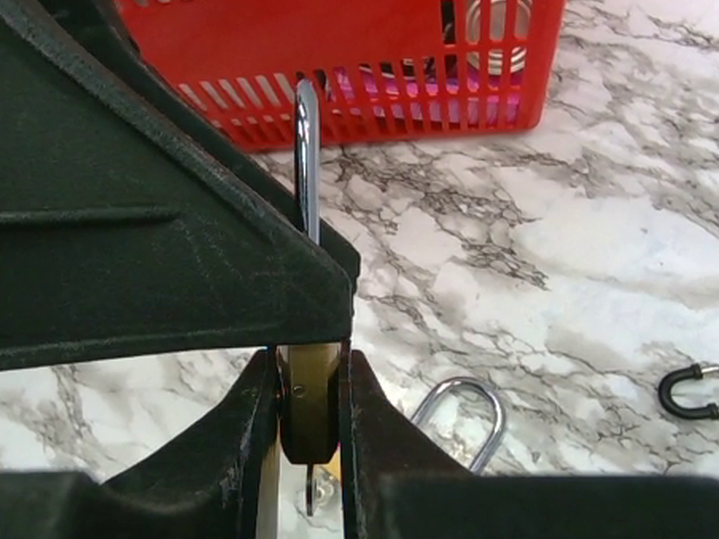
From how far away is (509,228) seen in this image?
476 mm

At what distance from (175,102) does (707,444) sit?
0.376m

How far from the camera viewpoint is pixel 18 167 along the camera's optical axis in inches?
4.10

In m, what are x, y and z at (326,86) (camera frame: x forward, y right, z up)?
(0.465, -0.024, 0.135)

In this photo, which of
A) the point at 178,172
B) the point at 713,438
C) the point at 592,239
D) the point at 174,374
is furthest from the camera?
the point at 174,374

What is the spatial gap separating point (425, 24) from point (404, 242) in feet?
0.538

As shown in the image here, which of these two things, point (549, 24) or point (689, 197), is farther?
point (689, 197)

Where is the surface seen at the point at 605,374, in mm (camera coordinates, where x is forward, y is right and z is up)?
(413, 161, -69)

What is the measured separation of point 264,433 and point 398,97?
0.401 meters

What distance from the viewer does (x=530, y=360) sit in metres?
0.429

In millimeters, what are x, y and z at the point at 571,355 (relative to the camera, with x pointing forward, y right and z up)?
(423, 143, -58)

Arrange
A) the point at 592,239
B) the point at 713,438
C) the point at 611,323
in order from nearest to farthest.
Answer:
the point at 713,438
the point at 611,323
the point at 592,239

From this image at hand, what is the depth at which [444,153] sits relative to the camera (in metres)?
0.519

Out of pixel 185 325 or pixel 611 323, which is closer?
pixel 185 325

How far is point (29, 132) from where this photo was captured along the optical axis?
0.340 ft

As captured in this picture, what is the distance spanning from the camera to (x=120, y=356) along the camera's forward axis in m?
0.107

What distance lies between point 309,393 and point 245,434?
0.082 ft

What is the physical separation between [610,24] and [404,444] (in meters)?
0.547

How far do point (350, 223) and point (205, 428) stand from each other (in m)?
0.420

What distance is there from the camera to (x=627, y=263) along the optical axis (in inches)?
17.44

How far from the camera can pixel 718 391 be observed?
393mm

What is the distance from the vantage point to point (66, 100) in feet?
0.341

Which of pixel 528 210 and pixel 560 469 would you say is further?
pixel 528 210
